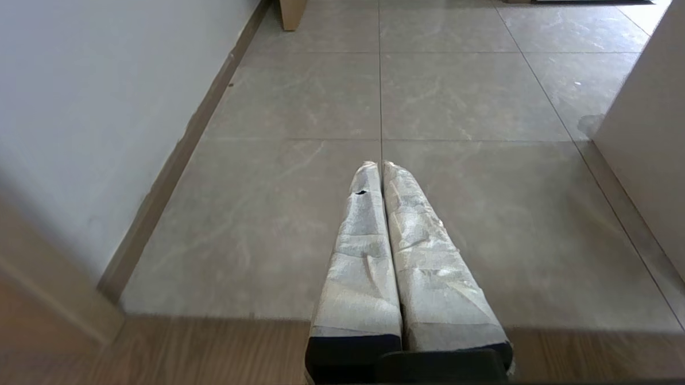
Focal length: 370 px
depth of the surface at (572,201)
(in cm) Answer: approx. 99.7 cm
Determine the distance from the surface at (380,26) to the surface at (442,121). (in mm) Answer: approx. 807 mm
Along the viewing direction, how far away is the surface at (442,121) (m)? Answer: approx. 1.264 m
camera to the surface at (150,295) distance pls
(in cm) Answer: approx. 84.9 cm
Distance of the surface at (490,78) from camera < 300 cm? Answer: yes
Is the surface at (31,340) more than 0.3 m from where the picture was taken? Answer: yes
